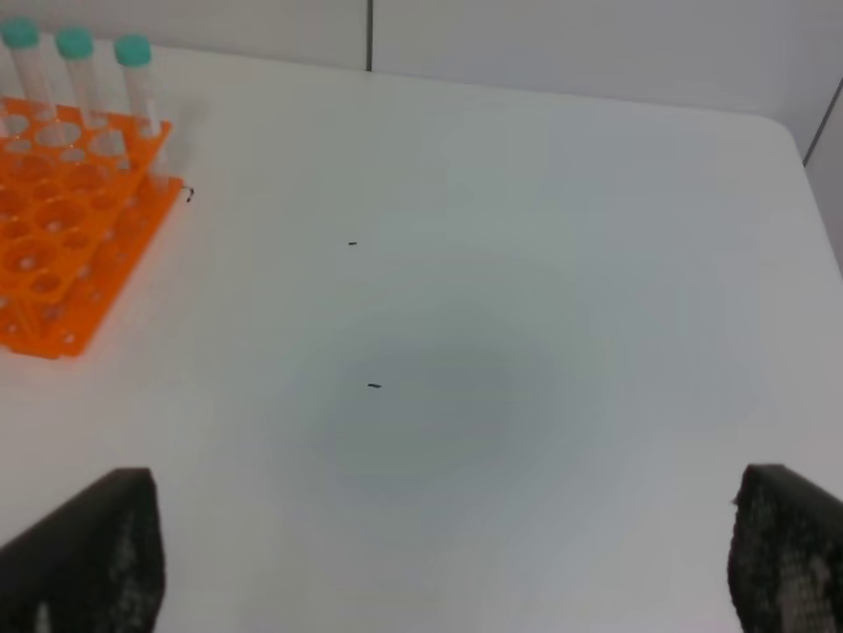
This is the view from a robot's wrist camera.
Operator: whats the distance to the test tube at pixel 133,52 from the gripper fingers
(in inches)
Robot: 17.1 inches
